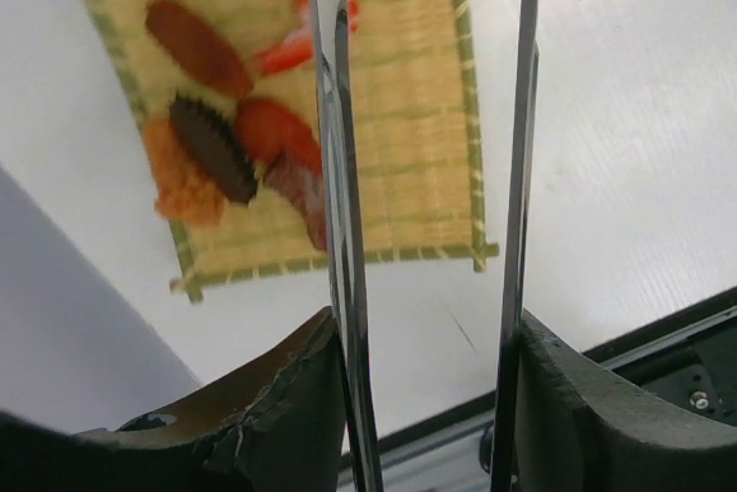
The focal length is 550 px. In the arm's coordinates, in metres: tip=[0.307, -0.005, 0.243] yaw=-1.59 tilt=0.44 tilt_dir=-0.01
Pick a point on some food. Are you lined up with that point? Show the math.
Food: pixel (203, 54)
Where the gripper would land: (433, 133)
Gap right in the picture ≈ -0.133 m
Gap up in the picture ≈ 0.049 m
Picture right, in the arm's axes = (cos(yaw), sin(yaw)) = (cos(-1.59), sin(-1.59)) = (-0.019, -1.000)
Picture up, in the arm's axes = (-sin(yaw), cos(yaw)) = (1.000, -0.019)
Move = gap right · picture right + gap up · picture up = -0.133 · (-0.019, -1.000) + 0.049 · (1.000, -0.019) = (0.052, 0.132) m
New position = tip + move = (0.307, -0.005) + (0.052, 0.132) = (0.359, 0.127) m
Length of the move = √(0.052² + 0.132²) = 0.142 m
Lined up (within 0.02 m)? 0.142 ≥ 0.02, so no
